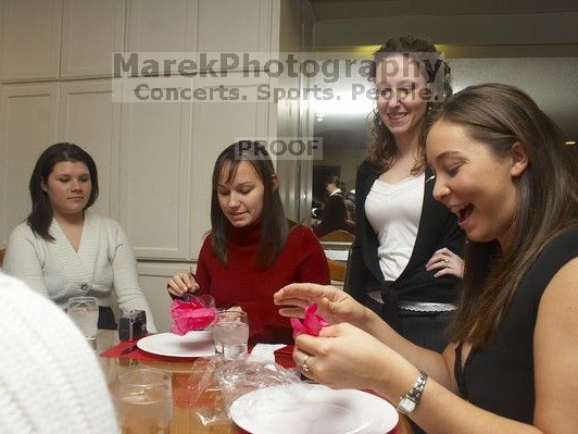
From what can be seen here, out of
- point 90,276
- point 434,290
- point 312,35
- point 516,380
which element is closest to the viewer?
point 516,380

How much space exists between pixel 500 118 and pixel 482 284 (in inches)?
14.6

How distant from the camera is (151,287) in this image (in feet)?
9.95

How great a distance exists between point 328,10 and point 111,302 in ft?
7.26

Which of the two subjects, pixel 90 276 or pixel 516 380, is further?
pixel 90 276

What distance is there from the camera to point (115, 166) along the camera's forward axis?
3.06 m

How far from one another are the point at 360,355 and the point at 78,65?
286 centimetres

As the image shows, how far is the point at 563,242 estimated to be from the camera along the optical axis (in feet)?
2.69

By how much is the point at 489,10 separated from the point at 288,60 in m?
1.28

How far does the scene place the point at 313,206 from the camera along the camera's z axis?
135 inches

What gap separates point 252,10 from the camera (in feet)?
9.32

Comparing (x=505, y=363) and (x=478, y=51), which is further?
(x=478, y=51)

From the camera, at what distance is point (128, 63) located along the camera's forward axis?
2.99 metres

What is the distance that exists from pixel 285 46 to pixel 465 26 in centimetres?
117

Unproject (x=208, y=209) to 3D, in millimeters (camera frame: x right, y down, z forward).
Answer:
(-451, -42, 2950)

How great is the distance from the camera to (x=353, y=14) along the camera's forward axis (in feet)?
11.0

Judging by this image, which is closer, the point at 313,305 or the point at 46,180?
the point at 313,305

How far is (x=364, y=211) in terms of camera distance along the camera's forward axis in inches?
70.8

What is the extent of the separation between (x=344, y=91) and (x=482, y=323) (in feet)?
8.91

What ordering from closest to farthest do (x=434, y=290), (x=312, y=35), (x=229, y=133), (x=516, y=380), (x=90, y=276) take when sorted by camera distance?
1. (x=516, y=380)
2. (x=434, y=290)
3. (x=90, y=276)
4. (x=229, y=133)
5. (x=312, y=35)

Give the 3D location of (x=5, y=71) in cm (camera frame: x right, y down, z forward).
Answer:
(-172, -88, 319)

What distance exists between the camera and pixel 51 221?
2234 millimetres

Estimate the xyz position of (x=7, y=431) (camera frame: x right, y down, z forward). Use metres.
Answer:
(-0.19, 0.15, 0.36)
